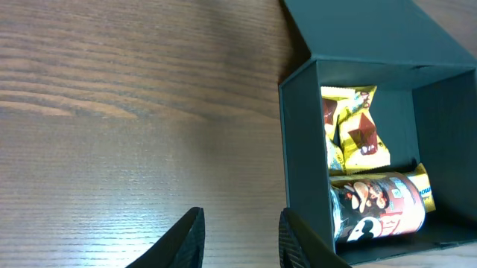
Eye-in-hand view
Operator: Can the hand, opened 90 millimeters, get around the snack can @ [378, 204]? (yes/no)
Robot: Yes.
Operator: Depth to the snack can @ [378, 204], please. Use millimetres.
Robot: 222 millimeters.
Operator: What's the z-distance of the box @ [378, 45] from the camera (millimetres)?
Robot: 246 millimeters.
